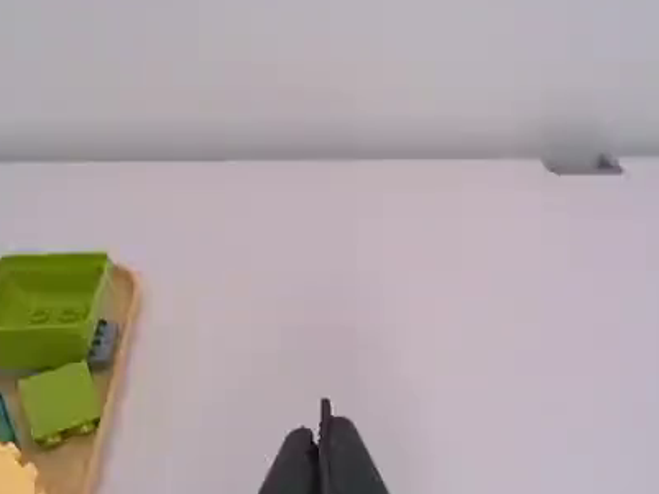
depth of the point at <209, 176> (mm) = 538
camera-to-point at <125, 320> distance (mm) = 384
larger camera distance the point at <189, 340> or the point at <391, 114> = point at <391, 114>
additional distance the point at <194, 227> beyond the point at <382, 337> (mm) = 90
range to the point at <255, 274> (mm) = 431
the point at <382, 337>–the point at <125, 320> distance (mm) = 154
